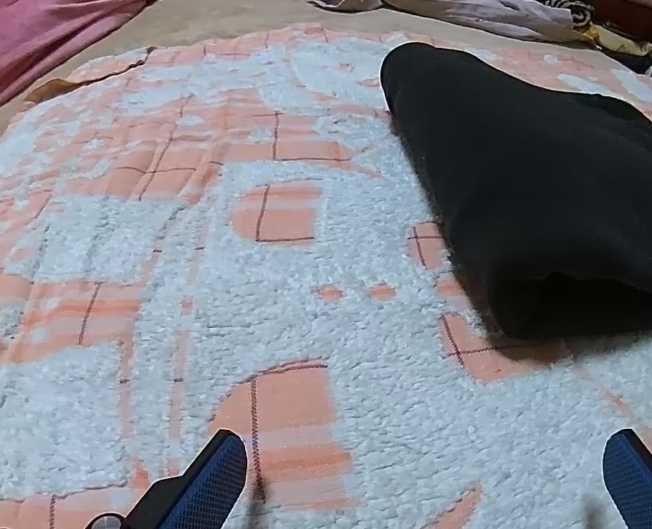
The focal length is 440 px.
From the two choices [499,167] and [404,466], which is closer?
[404,466]

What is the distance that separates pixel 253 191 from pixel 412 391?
0.146m

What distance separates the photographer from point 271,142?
0.289 meters

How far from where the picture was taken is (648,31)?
4.098ft

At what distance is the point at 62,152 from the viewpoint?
300 millimetres

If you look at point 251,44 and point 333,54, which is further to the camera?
point 251,44

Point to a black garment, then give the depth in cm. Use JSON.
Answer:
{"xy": [567, 197], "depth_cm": 15.1}

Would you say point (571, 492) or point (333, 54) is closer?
point (571, 492)

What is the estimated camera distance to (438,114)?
0.738 ft

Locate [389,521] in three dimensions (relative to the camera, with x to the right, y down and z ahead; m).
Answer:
(0.016, 0.076, 0.114)

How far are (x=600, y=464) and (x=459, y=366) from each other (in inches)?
2.57

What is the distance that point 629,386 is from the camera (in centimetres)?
14.3

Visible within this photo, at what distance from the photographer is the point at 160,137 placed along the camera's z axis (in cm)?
30.2

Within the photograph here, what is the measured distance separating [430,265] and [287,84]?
0.259 m

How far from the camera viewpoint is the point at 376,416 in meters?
0.142

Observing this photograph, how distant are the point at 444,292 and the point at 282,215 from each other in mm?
93

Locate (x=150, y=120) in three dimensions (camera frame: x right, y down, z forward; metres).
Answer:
(-0.148, -0.119, 0.329)

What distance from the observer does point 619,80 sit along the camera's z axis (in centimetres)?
55.2
